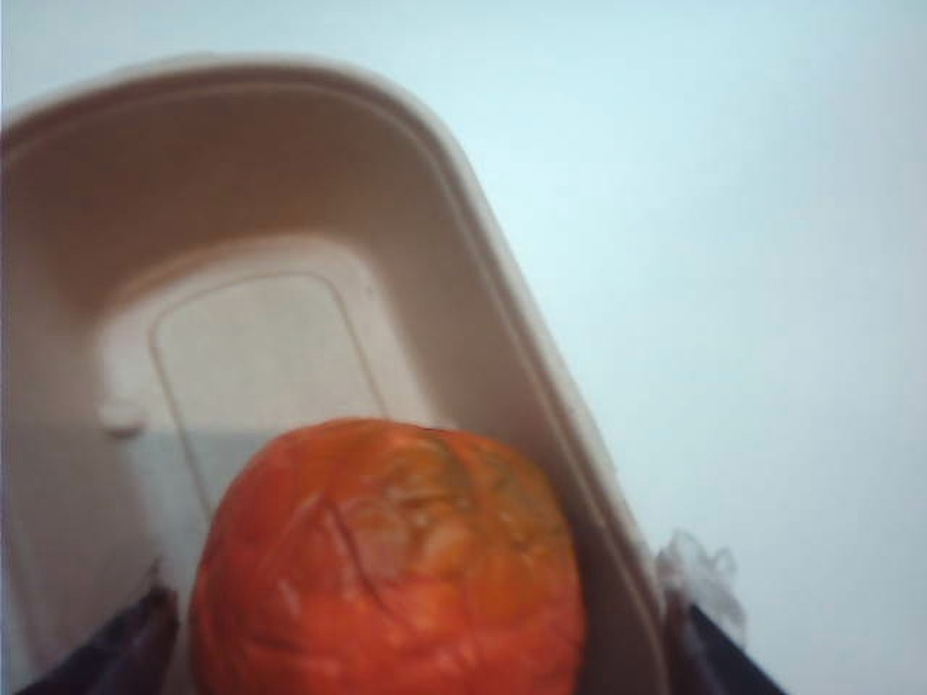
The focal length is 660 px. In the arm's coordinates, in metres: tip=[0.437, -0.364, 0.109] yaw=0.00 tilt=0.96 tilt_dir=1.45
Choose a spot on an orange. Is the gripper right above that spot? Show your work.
Orange: pixel (387, 558)
Spot straight below the gripper: (411, 612)
Error right in the picture: about -0.004 m
Error up in the picture: about 0.007 m
Picture right, in the arm's axes = (cos(yaw), sin(yaw)) = (cos(0.00), sin(0.00)) = (1.000, 0.000)
Picture up, in the arm's axes = (-sin(yaw), cos(yaw)) = (0.000, 1.000)
Move = error right * picture right + error up * picture up = -0.004 * (1.000, 0.000) + 0.007 * (0.000, 1.000) = (-0.004, 0.007) m
New position = tip + move = (0.437, -0.364) + (-0.004, 0.007) = (0.433, -0.357) m
Length of the move = sqrt((-0.004)^2 + 0.007^2) = 0.008 m
Lined up (within 0.02 m)? 0.008 < 0.02, so yes
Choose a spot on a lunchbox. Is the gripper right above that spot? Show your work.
Lunchbox: pixel (536, 362)
Spot straight below the gripper: (411, 612)
Error right in the picture: about 0.026 m
Error up in the picture: about 0.054 m
Picture right, in the arm's axes = (cos(yaw), sin(yaw)) = (cos(0.00), sin(0.00)) = (1.000, 0.000)
Picture up, in the arm's axes = (-sin(yaw), cos(yaw)) = (0.000, 1.000)
Move = error right * picture right + error up * picture up = 0.026 * (1.000, 0.000) + 0.054 * (0.000, 1.000) = (0.026, 0.054) m
New position = tip + move = (0.437, -0.364) + (0.026, 0.054) = (0.463, -0.310) m
Length of the move = sqrt(0.026^2 + 0.054^2) = 0.060 m
Lined up (within 0.02 m)? 0.060 >= 0.02, so no
